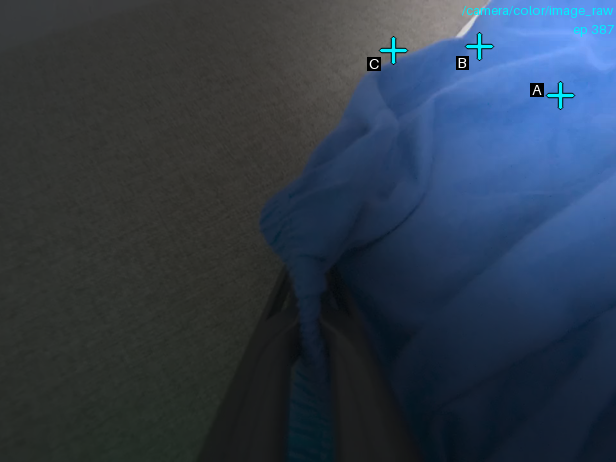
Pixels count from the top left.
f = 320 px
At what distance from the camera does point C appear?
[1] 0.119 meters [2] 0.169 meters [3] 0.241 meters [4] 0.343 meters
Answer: 2
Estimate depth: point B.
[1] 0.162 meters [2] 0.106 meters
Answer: 1
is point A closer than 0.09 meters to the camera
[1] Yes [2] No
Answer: 2
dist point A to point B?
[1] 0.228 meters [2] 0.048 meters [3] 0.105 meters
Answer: 2
